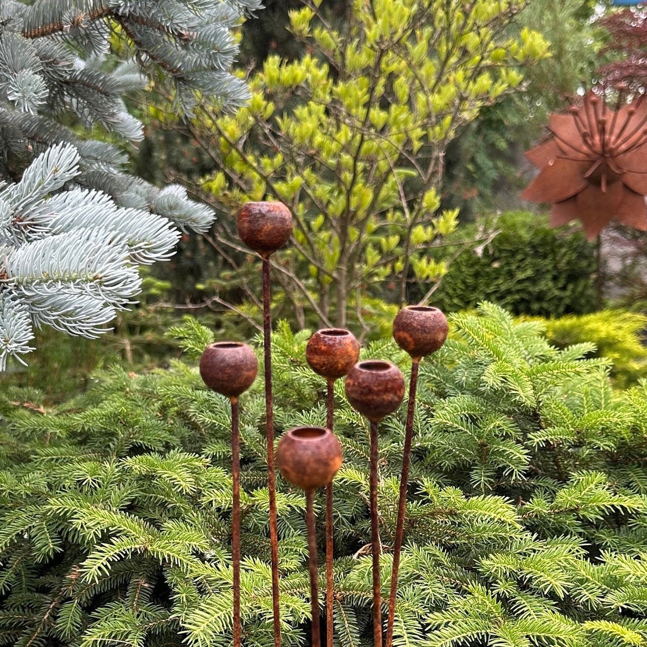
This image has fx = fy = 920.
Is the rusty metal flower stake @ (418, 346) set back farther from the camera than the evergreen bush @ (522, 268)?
No.
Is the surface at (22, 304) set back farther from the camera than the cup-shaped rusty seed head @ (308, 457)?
Yes.
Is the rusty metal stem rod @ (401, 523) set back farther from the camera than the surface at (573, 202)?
No.
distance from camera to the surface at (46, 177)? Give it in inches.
43.8 in, roughly.
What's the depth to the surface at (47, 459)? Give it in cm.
Depth: 131.9 cm.
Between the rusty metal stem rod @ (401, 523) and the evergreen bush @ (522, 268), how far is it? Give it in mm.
Looks like 2711 mm.
